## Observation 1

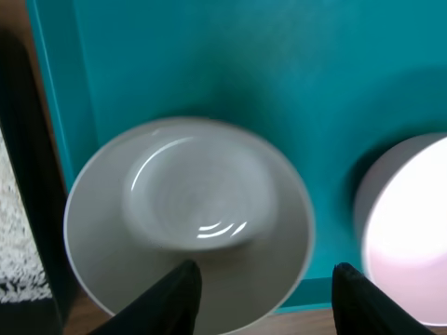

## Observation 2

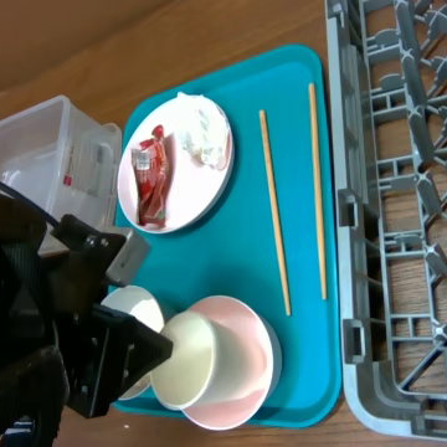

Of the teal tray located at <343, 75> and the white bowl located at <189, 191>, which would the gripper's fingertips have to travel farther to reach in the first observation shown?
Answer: the teal tray
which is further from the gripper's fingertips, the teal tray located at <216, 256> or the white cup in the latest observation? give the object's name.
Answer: the teal tray
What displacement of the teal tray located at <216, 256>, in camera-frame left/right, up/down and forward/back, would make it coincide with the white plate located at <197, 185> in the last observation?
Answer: left 1 inch, up 3 inches and forward 1 inch
